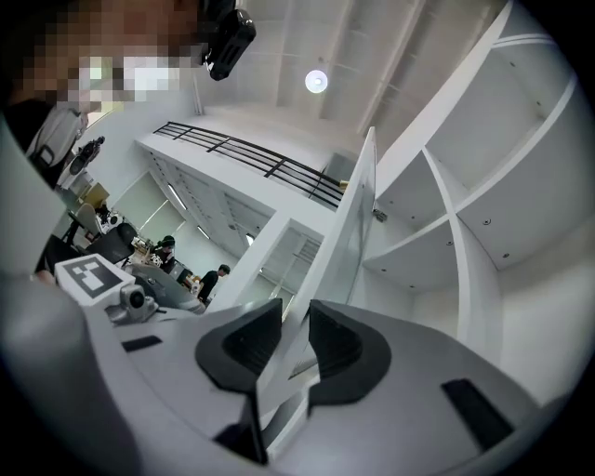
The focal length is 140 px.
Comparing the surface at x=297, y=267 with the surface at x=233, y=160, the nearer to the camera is the surface at x=233, y=160.
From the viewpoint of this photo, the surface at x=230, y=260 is 5.65 meters away.
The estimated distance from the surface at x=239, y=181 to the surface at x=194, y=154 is 1.32 meters.
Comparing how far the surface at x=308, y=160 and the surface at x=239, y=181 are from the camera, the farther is the surface at x=308, y=160.
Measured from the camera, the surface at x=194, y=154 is 2.12 meters away.
